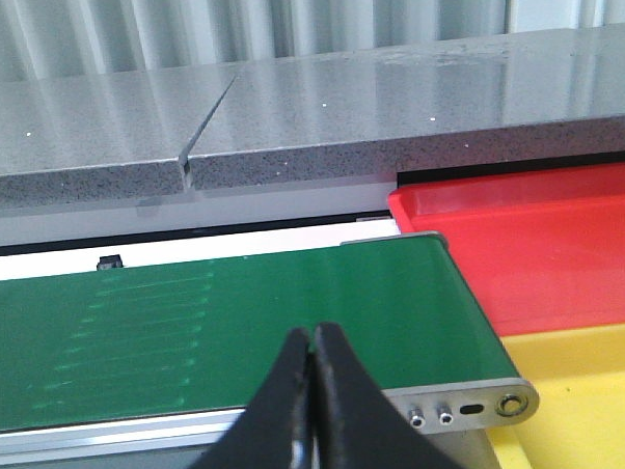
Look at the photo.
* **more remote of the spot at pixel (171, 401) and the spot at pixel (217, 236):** the spot at pixel (217, 236)
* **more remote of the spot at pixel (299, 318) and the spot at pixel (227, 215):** the spot at pixel (227, 215)
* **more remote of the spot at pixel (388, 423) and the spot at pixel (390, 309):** the spot at pixel (390, 309)
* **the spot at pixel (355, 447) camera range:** 6.9cm
